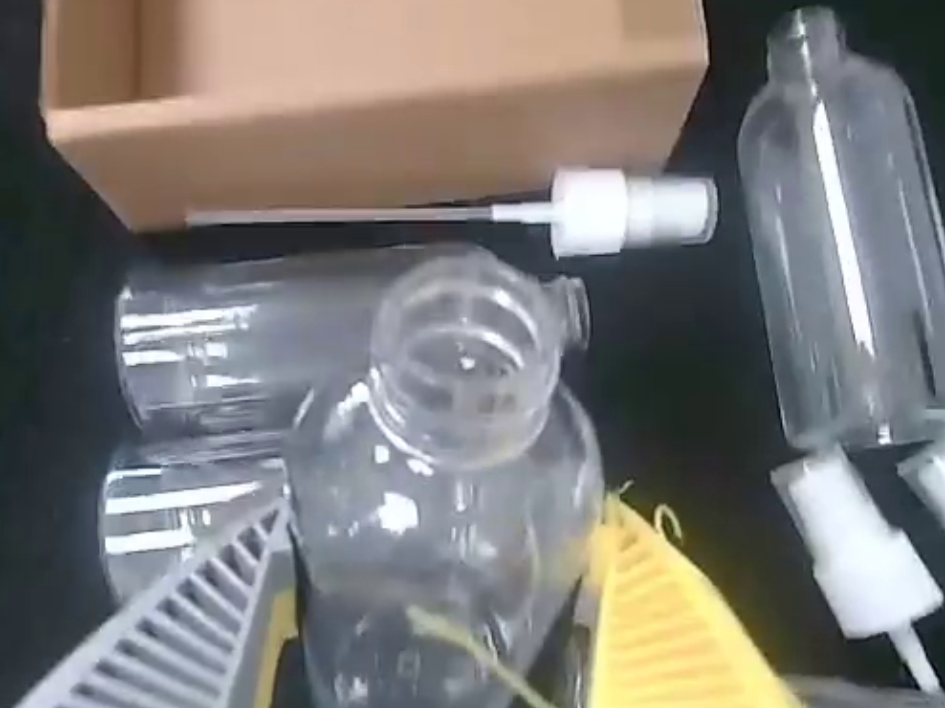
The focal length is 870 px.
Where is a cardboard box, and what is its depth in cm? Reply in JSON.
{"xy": [381, 134], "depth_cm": 20.4}
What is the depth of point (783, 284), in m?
0.21
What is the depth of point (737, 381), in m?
0.23
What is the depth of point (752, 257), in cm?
24.1
